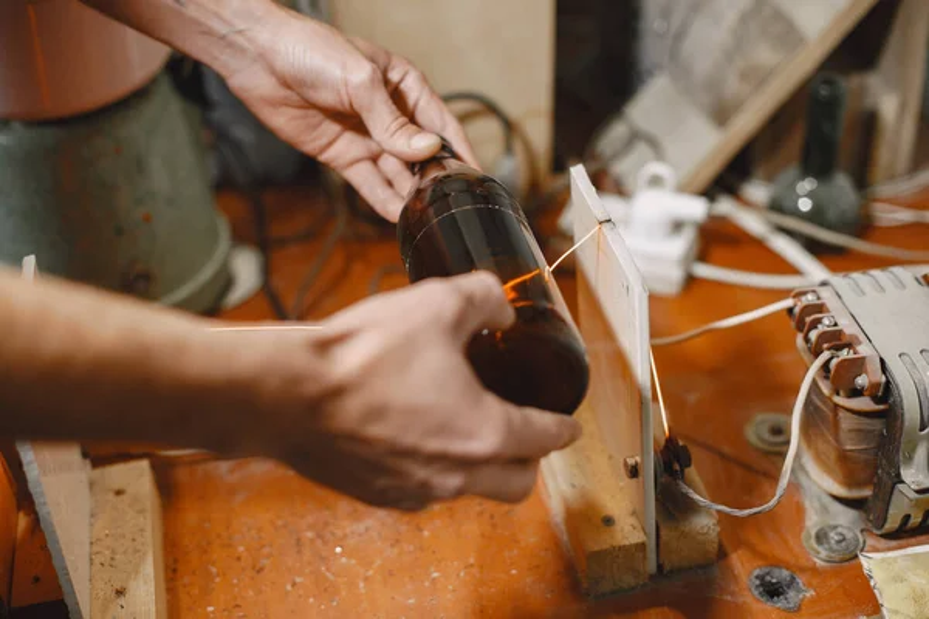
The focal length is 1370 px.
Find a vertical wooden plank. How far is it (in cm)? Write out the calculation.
Position in the image: (615, 345)
Edge pixels: (581, 166), (652, 571)
Size in the image = sqrt((652 - 581)^2 + (571 - 166)^2) = 411 px
Physical size: about 22.5 cm
Distance from the camera = focal length * physical size / size in the image = 1370 * 22.5 / 411 = 75.0 cm
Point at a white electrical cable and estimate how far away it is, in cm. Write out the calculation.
Position in the image: (785, 460)
Edge pixels: (728, 512), (833, 353)
Size in the image = sqrt((833 - 728)^2 + (512 - 353)^2) = 191 px
Physical size: about 10.4 cm
Distance from the camera = focal length * physical size / size in the image = 1370 * 10.4 / 191 = 74.6 cm
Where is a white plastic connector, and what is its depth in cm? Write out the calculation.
Position in the image: (663, 228)
Edge pixels: (657, 161), (668, 294)
Size in the image = sqrt((668 - 657)^2 + (294 - 161)^2) = 133 px
Physical size: about 9.7 cm
Distance from the camera = focal length * physical size / size in the image = 1370 * 9.7 / 133 = 99.9 cm
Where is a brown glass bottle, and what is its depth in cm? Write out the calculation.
Position in the image: (507, 249)
Edge pixels: (426, 163), (572, 413)
Size in the image = sqrt((572 - 426)^2 + (413 - 163)^2) = 290 px
Physical size: about 14.8 cm
Distance from the camera = focal length * physical size / size in the image = 1370 * 14.8 / 290 = 69.9 cm
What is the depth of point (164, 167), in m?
0.948
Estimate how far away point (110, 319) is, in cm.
56.3
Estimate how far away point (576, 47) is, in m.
1.306
